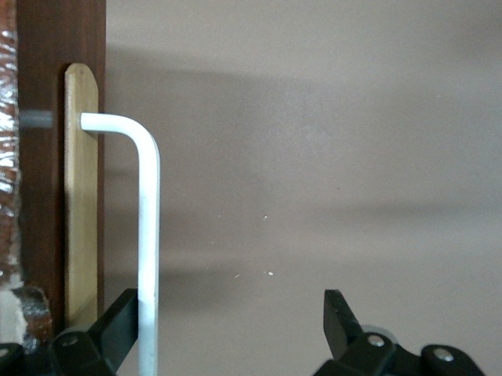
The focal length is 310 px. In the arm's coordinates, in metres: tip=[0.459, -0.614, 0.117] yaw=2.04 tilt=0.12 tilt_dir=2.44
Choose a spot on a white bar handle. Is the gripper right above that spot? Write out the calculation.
White bar handle: at (100, 123)
Where the gripper would land: (228, 252)
Gap right in the picture ≈ -0.058 m
Gap up in the picture ≈ 0.094 m
Picture right, in the arm's axes = (cos(yaw), sin(yaw)) = (cos(2.04), sin(2.04)) = (-0.452, 0.892)
Picture up, in the arm's axes = (-sin(yaw), cos(yaw)) = (-0.892, -0.452)
Move = gap right * picture right + gap up * picture up = -0.058 * (-0.452, 0.892) + 0.094 * (-0.892, -0.452) = (-0.058, -0.094) m
New position = tip + move = (0.459, -0.614) + (-0.058, -0.094) = (0.401, -0.708) m
Length of the move = sqrt((-0.058)^2 + (-0.094)^2) = 0.110 m
Lined up (within 0.02 m)? 0.110 >= 0.02, so no
